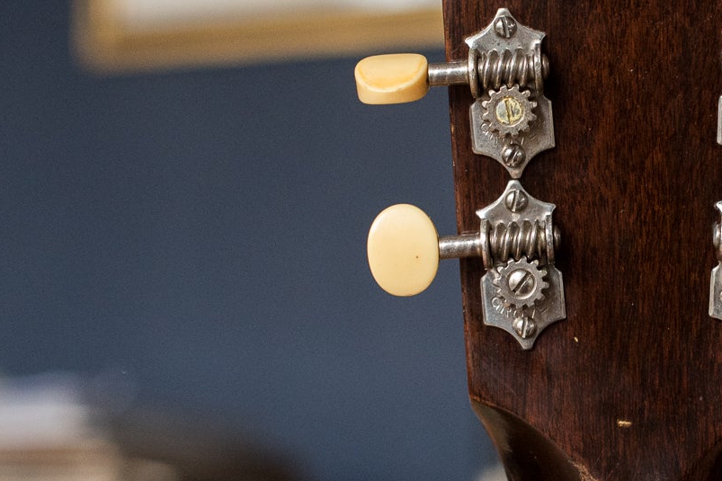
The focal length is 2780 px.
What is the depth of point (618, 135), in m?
0.575
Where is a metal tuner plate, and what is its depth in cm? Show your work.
Location: (521, 265)
Endpoints: (512, 181), (527, 347)
Size in pixels = √((527 - 512)² + (347 - 181)²) = 167 px
True size ≈ 3.4 cm
Depth = focal length · true size / size in pixels = 2780 · 3.4 / 167 = 56.6 cm
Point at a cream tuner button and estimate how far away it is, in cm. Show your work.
Location: (403, 250)
Endpoints: (400, 204), (405, 297)
Size in pixels = √((405 - 400)² + (297 - 204)²) = 93 px
True size ≈ 1.9 cm
Depth = focal length · true size / size in pixels = 2780 · 1.9 / 93 = 56.8 cm
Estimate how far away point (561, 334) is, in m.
0.574
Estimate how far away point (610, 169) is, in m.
0.574
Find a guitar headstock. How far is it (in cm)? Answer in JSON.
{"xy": [635, 91], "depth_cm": 57.5}
